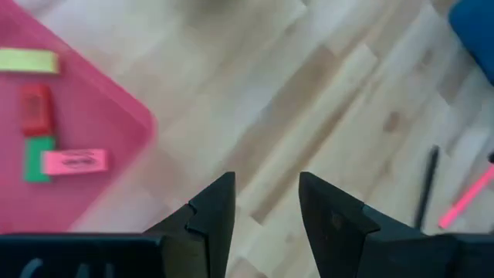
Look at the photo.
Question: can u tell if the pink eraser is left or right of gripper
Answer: left

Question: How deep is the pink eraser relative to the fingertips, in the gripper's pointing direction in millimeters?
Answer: 117 millimetres

